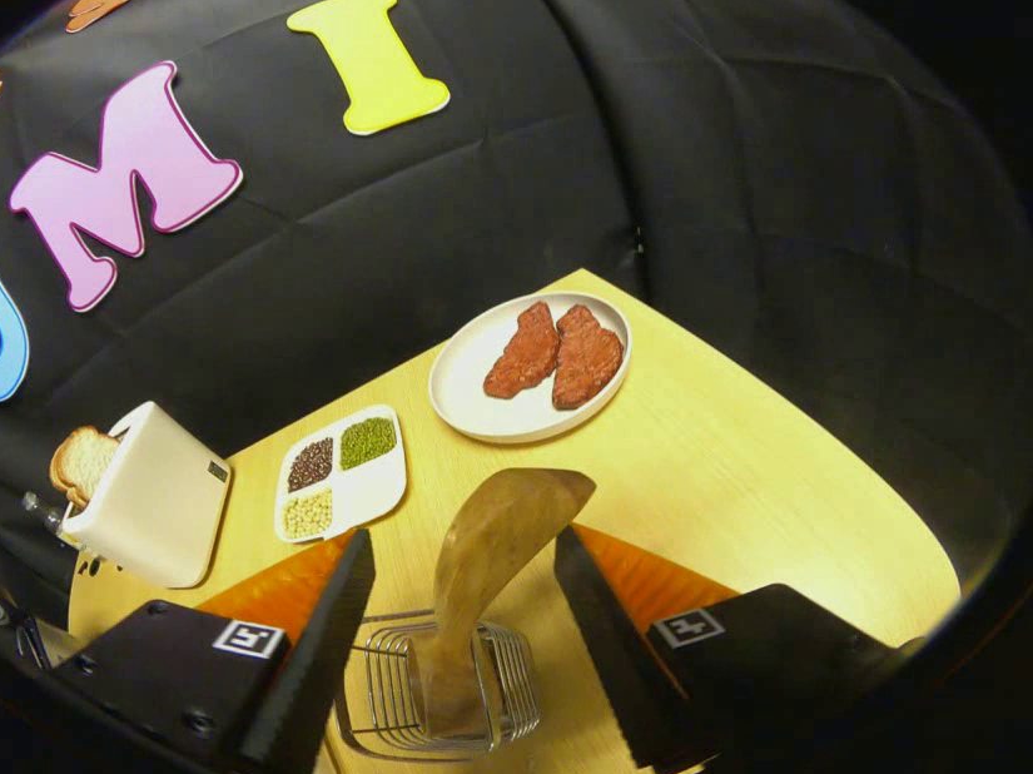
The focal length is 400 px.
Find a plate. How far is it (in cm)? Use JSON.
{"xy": [522, 418], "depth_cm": 32.2}
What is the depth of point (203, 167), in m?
0.401
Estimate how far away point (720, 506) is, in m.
0.194
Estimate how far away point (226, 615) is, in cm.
7.3
